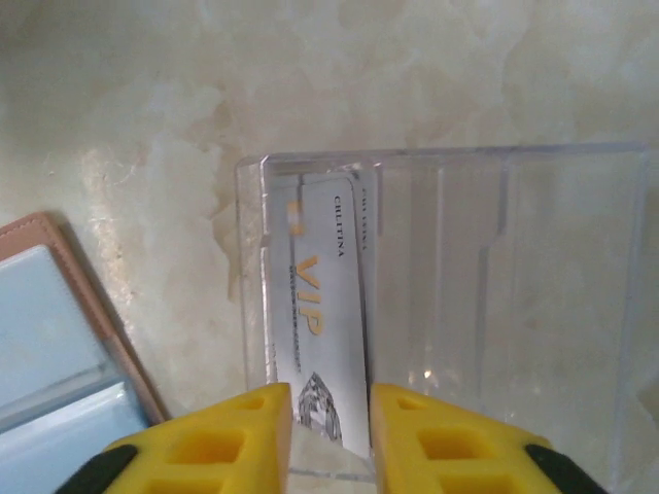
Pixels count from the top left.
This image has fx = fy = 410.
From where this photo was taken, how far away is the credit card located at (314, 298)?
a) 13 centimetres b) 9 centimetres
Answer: a
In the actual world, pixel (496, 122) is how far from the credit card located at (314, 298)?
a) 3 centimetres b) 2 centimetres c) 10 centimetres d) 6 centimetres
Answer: c
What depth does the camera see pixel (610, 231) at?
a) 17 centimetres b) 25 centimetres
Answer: a
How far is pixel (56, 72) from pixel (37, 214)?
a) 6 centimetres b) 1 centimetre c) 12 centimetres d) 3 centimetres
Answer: a
